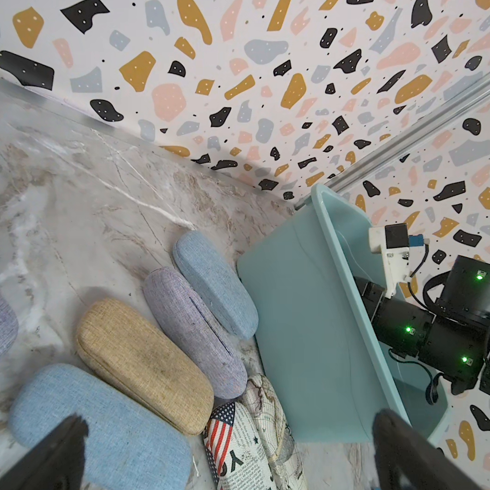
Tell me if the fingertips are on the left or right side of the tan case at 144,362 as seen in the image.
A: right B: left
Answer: A
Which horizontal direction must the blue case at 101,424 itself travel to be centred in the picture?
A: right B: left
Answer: A
